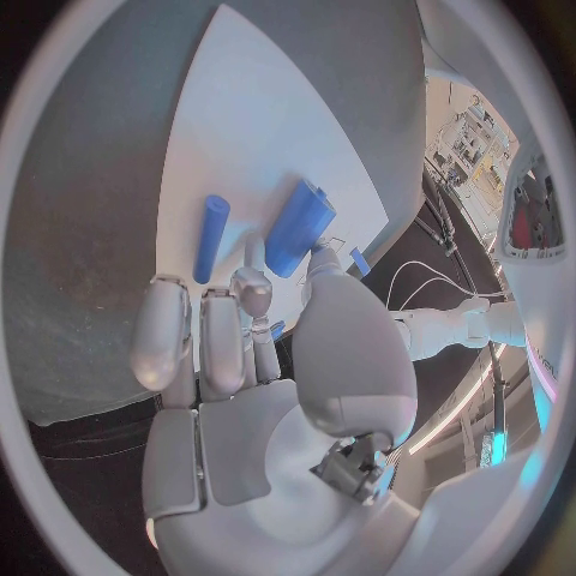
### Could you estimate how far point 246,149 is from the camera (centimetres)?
About 7.4 centimetres

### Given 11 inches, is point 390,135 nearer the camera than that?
Yes

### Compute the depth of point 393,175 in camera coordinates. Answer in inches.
About 7.1 inches

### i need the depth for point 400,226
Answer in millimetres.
About 417 millimetres

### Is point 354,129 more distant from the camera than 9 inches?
No

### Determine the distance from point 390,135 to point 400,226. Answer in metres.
About 0.395 metres

